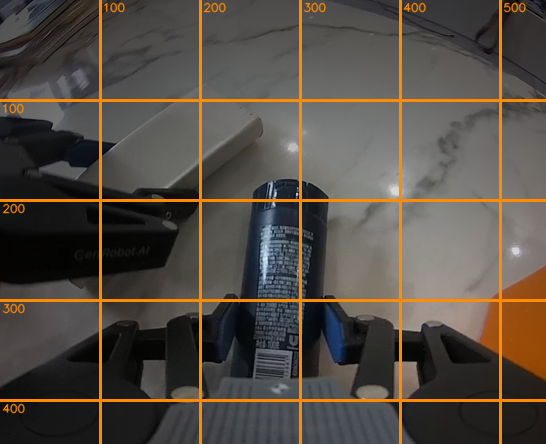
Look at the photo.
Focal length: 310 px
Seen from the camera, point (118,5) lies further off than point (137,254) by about 268mm.
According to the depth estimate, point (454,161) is 214mm from the camera.
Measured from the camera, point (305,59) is 270mm away.
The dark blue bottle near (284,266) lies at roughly 131mm from the camera.
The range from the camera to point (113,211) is 107mm.
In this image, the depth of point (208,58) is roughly 275mm.
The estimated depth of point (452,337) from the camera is 75mm.
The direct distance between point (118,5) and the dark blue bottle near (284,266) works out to 520mm.
